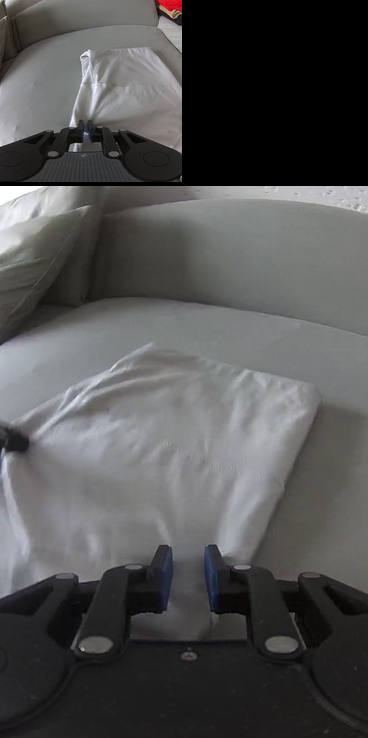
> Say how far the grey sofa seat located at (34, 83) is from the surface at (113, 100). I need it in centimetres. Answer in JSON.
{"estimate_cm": 22.7}
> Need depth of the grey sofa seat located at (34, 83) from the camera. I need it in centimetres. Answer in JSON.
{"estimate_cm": 27.1}
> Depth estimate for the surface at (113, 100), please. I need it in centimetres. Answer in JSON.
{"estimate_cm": 16.6}
